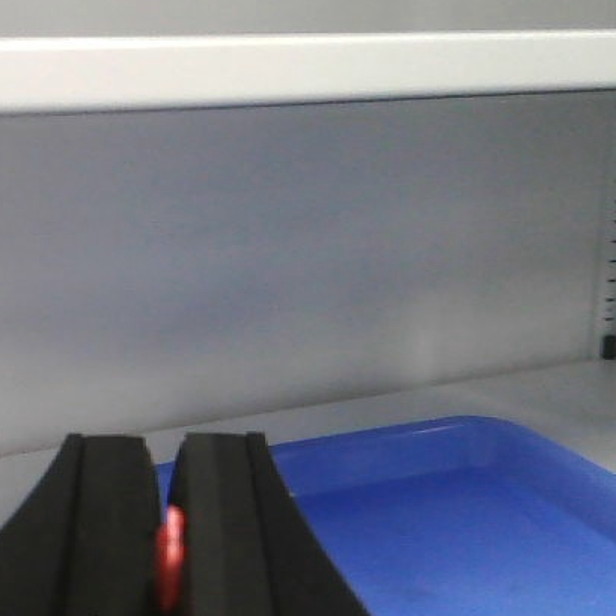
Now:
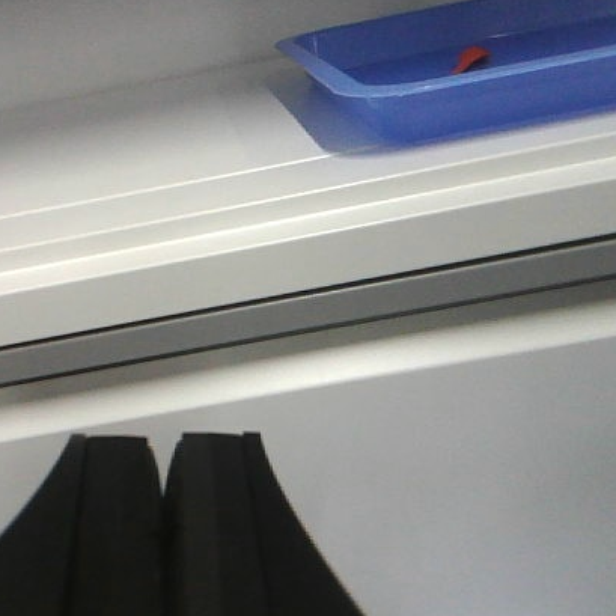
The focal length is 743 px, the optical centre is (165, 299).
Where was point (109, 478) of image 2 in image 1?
on the gripper
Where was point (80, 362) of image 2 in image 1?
out of view
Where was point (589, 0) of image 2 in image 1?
[384, 455]
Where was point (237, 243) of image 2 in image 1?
out of view
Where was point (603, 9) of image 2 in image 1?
[397, 465]
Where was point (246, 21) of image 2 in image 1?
[30, 406]
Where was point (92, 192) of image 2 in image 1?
out of view
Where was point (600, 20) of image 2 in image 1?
[395, 476]
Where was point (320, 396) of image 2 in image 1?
out of view
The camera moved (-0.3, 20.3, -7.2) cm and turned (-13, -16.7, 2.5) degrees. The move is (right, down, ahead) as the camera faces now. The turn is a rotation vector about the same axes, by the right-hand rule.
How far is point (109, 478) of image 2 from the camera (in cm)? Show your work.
Same point in image 1: it moves with the camera, so can't triangulate
Depth ≈ 10.1 cm
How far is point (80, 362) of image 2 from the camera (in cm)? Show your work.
Same point in image 1: out of view, so can't triangulate
Depth ≈ 31.7 cm
